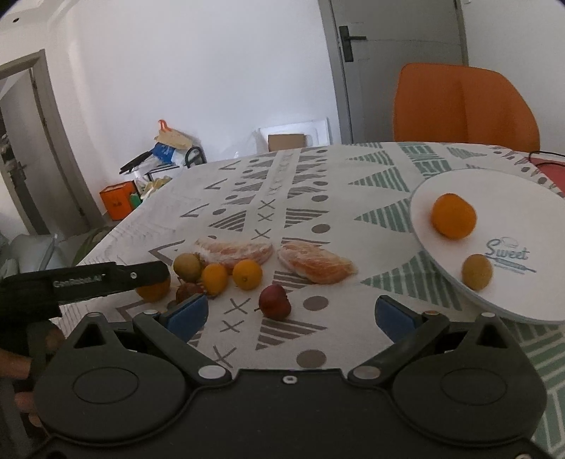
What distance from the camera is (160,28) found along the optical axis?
4.183ft

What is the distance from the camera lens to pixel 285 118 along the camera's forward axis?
62.75 inches

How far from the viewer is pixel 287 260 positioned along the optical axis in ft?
0.717

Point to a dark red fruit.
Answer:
[274, 302]

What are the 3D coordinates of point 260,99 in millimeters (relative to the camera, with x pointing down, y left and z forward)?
(-864, 198, 1547)

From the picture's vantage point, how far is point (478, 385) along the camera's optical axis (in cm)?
4.2

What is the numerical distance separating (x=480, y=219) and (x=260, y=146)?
1535 millimetres

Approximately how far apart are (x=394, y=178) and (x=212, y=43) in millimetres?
1685

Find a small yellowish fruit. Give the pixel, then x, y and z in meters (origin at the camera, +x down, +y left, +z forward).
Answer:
[477, 272], at (0.028, -0.131, 0.151)

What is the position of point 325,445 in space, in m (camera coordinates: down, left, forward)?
(0.038, -0.006, 0.036)

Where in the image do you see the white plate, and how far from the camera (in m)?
(512, 219), 0.200 m

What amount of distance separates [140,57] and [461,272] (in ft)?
7.347

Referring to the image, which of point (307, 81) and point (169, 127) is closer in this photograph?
point (307, 81)

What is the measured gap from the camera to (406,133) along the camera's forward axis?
571 mm

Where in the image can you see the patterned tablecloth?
(247, 184)

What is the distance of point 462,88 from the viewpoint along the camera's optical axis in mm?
549

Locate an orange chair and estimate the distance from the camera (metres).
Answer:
(463, 106), 0.566 metres

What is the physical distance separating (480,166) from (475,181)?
0.127 metres

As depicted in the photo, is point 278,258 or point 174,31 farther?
point 174,31

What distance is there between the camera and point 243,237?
0.925 ft

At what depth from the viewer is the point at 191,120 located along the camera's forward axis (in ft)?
5.574

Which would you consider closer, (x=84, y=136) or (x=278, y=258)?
(x=278, y=258)
